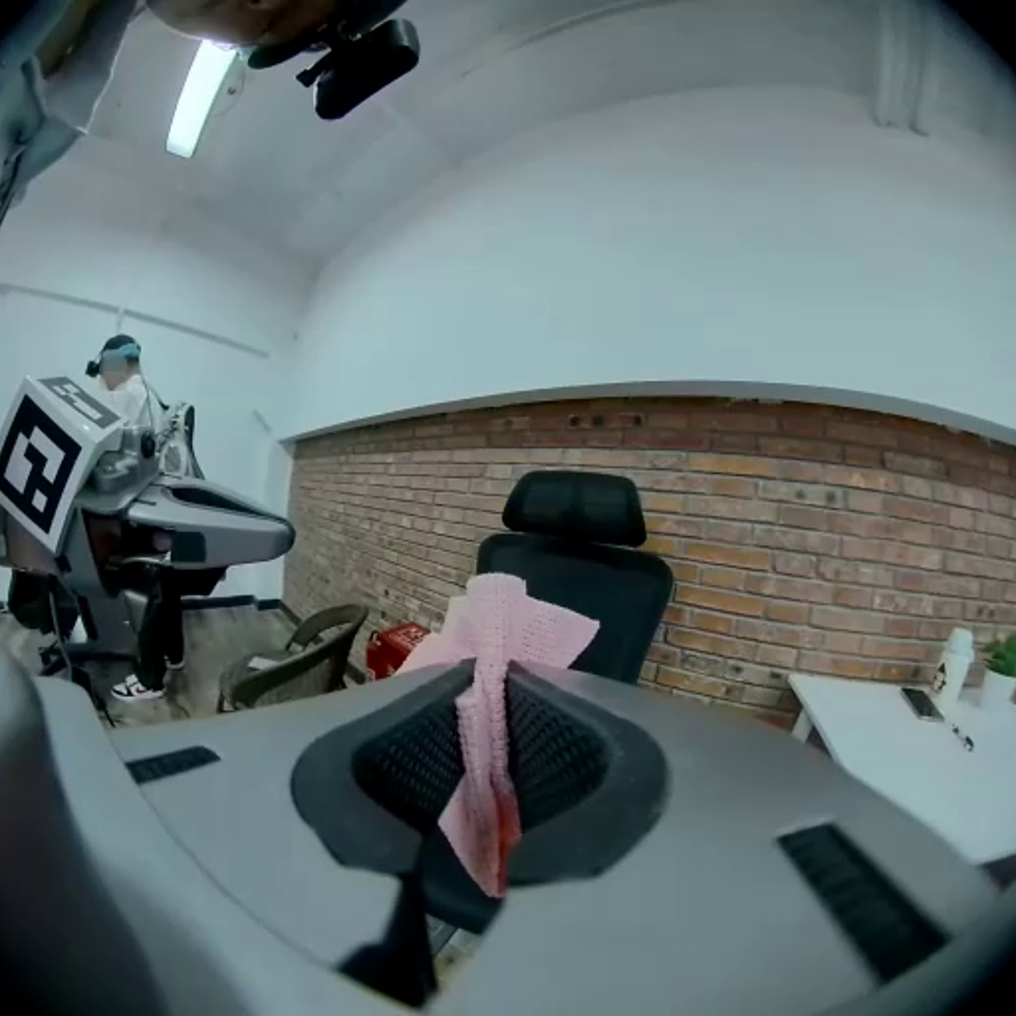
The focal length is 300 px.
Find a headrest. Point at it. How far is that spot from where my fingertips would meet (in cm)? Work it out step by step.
Where the fingertips would meet: pixel (468, 645), depth ≈ 10.7 cm
Headrest: pixel (550, 503), depth ≈ 85.8 cm
Ahead = object depth - fingertip depth = 85.8 - 10.7 = 75.1 cm
Right of the fingertips ≈ 19.1 cm
Down from the fingertips ≈ -5.8 cm
Total distance = √(ahead² + right² + down²) = √(75.1² + 19.1² + (-5.8)²) = 77.7 cm
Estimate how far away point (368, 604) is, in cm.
168.3
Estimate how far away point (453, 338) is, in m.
1.273
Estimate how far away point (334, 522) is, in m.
1.981
